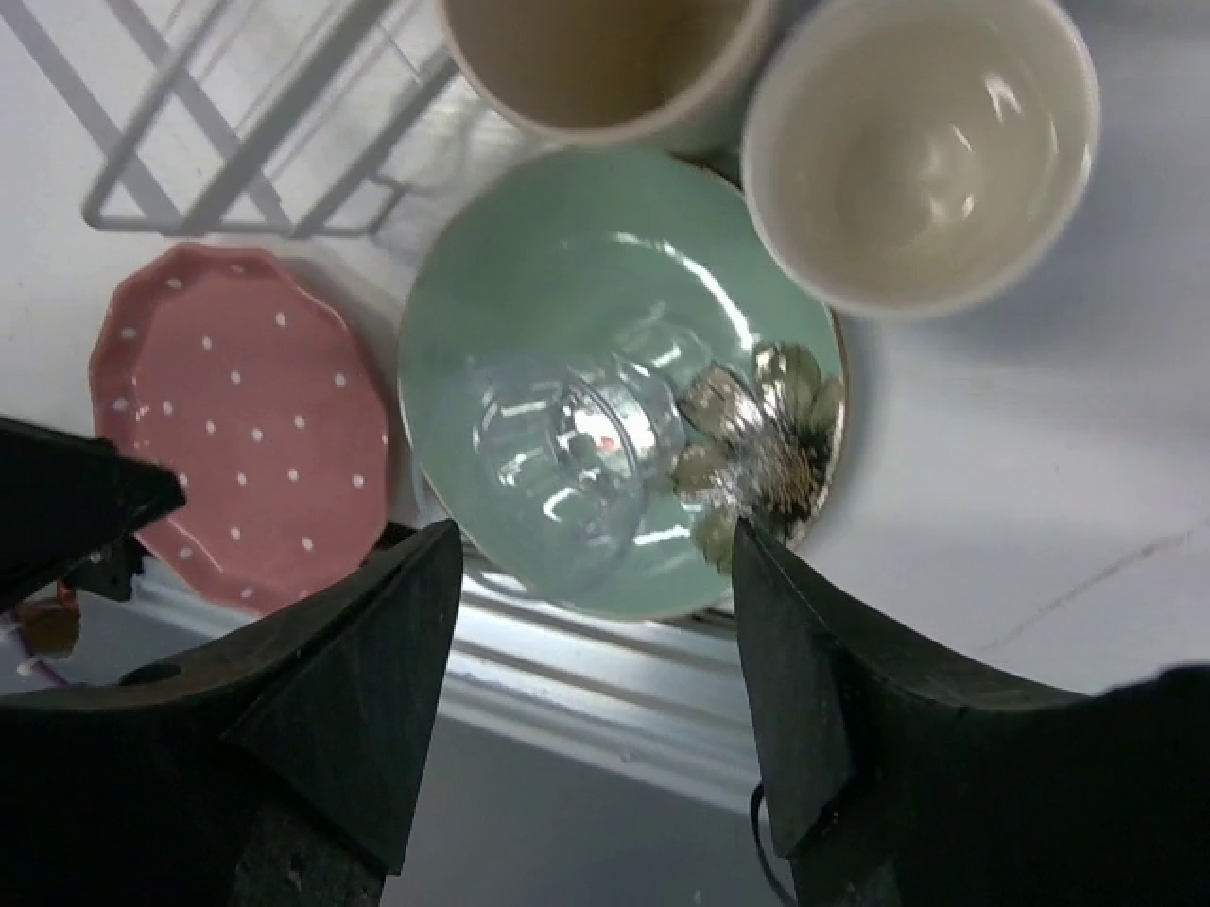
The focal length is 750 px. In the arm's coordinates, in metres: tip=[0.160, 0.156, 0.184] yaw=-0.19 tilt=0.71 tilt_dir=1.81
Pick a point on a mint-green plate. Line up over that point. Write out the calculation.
Mint-green plate: pixel (628, 254)
Where the gripper would land: (752, 401)
Error right in the image ≈ -0.053 m
Error up in the image ≈ 0.059 m
Image right, in the arm's axes = (cos(yaw), sin(yaw)) = (cos(-0.19), sin(-0.19)) = (0.982, -0.189)
Image up, in the arm's axes = (-sin(yaw), cos(yaw)) = (0.189, 0.982)
Move = error right × image right + error up × image up = -0.053 × (0.982, -0.189) + 0.059 × (0.189, 0.982) = (-0.041, 0.068) m
Goal = tip + move = (0.160, 0.156) + (-0.041, 0.068) = (0.119, 0.224) m
Distance to move = √((-0.041)² + 0.068²) = 0.079 m
Lined up before the move (within 0.02 m)? 0.079 ≥ 0.02, so no
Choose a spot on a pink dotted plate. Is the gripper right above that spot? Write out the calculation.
Pink dotted plate: pixel (229, 378)
Where the gripper would land: (752, 401)
Error right in the image ≈ -0.276 m
Error up in the image ≈ -0.002 m
Image right, in the arm's axes = (cos(yaw), sin(yaw)) = (cos(-0.19), sin(-0.19)) = (0.982, -0.189)
Image up, in the arm's axes = (-sin(yaw), cos(yaw)) = (0.189, 0.982)
Move = error right × image right + error up × image up = -0.276 × (0.982, -0.189) + (-0.002) × (0.189, 0.982) = (-0.271, 0.050) m
Goal = tip + move = (0.160, 0.156) + (-0.271, 0.050) = (-0.111, 0.206) m
Distance to move = √((-0.271)² + 0.050²) = 0.276 m
Lined up (within 0.02 m)? 0.276 ≥ 0.02, so no
